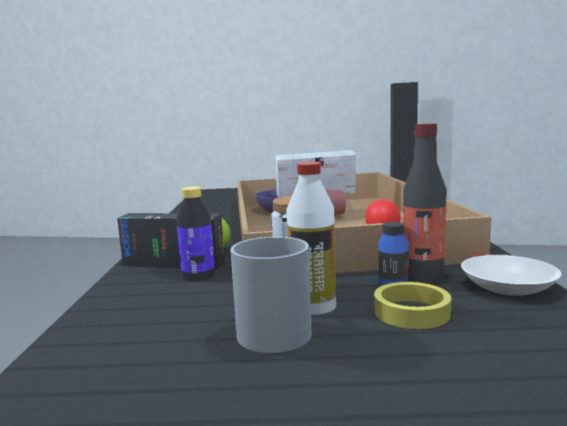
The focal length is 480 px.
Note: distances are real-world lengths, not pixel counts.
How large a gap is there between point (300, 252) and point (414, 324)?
170 millimetres

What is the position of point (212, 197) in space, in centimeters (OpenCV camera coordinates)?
(-22.4, -4.7, 152.0)

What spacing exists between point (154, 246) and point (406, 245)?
0.427 m

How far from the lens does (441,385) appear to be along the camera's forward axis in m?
0.459

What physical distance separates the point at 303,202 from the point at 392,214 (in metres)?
0.387

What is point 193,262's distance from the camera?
762mm

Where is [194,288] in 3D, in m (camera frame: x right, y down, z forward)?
(-0.137, 0.116, 0.740)

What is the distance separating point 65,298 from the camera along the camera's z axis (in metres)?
2.633

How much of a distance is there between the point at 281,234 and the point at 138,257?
1.029 feet

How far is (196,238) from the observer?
755 mm

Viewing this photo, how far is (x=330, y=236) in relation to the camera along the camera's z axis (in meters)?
0.617

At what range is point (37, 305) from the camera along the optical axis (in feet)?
8.348

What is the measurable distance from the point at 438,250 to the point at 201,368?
379 millimetres

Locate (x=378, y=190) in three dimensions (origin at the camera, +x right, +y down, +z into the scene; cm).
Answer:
(26.5, -6.2, 136.7)

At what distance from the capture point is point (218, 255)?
2.720ft

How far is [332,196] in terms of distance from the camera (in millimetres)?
1110

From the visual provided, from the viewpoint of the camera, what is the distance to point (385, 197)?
1306mm
